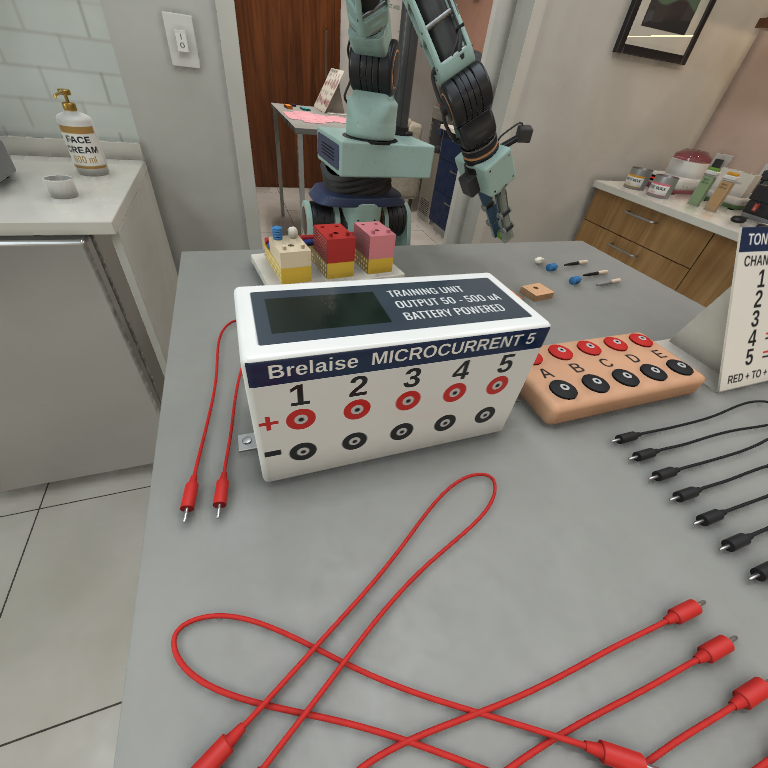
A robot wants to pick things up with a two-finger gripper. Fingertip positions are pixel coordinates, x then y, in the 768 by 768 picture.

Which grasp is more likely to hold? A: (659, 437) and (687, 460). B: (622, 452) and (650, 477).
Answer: A

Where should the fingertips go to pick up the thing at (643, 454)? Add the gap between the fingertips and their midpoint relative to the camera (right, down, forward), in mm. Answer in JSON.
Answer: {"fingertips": [[655, 443], [674, 458]], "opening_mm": 26, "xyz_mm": [358, 85, 462]}

